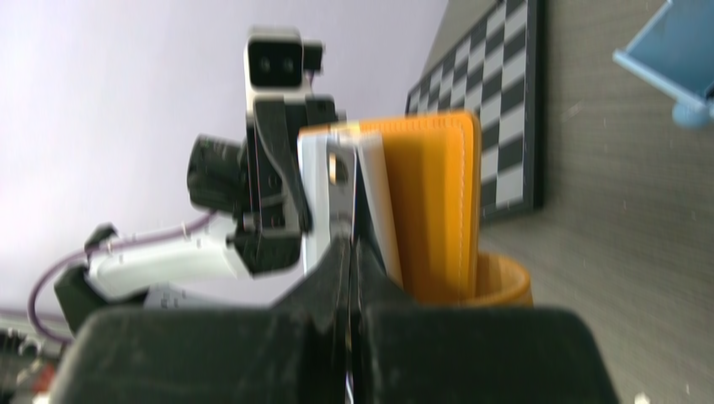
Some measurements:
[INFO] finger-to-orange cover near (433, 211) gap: 3.9 centimeters
